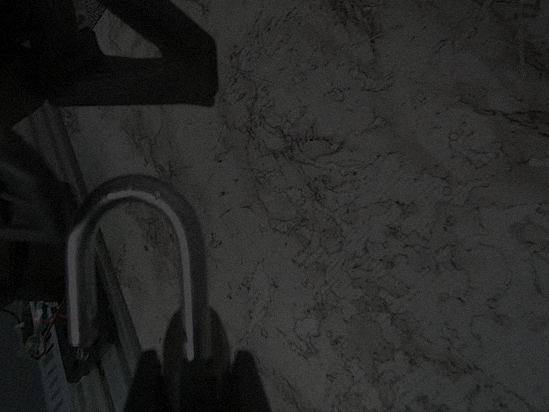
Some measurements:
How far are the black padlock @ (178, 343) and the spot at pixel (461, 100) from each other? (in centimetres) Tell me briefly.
Best guess: 24.8 cm.

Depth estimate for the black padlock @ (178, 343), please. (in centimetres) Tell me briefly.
8.0 cm or so.

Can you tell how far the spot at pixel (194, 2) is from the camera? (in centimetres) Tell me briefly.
Approximately 43.1 cm.

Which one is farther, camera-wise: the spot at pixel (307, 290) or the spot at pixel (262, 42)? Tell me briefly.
The spot at pixel (262, 42) lies farther out.

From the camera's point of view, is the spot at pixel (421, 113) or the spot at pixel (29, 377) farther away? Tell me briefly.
My answer is the spot at pixel (29, 377).

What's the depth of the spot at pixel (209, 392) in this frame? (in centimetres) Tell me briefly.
Its depth is about 7.7 cm.

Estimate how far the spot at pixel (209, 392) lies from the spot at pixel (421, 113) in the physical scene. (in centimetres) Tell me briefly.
They're about 24.8 cm apart.

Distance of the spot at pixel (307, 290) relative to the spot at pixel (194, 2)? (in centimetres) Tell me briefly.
Roughly 29.8 cm in a straight line.

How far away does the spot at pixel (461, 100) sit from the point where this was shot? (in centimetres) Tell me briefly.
Around 27.5 cm.

